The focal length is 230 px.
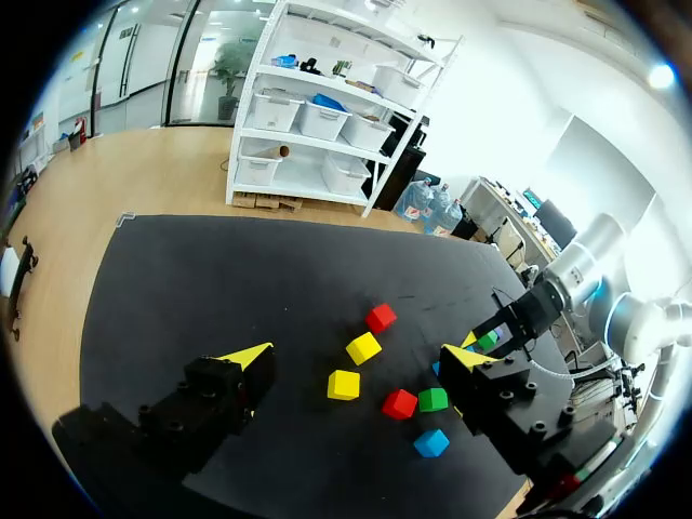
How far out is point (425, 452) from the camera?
0.210 metres

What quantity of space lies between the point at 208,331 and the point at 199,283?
0.073m

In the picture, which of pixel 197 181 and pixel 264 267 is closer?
pixel 264 267

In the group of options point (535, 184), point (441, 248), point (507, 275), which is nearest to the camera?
point (441, 248)

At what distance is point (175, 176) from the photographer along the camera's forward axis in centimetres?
138.5

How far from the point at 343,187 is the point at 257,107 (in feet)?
2.950

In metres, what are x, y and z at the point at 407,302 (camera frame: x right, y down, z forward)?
(0.092, 0.069, 0.405)

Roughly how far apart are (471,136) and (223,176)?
271.4 cm

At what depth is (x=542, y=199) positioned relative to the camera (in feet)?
8.356

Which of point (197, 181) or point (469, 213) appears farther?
point (469, 213)

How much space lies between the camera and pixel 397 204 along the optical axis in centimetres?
222.7

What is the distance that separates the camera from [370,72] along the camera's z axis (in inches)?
51.26

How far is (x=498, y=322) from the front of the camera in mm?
317

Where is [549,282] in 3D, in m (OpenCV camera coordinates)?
(0.305, 0.029, 0.263)

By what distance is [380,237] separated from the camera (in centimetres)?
50.8

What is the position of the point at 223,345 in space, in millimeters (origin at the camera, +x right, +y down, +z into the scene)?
(-160, 97, 227)

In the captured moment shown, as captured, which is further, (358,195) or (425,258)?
(358,195)

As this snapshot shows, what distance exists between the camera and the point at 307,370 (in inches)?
10.05

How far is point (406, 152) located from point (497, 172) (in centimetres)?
193.0

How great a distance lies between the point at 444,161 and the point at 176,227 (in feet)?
9.067

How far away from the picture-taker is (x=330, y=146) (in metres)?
1.340

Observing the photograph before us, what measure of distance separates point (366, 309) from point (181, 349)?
0.905 feet

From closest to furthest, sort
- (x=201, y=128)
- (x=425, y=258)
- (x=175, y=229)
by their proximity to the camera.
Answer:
(x=175, y=229) < (x=425, y=258) < (x=201, y=128)
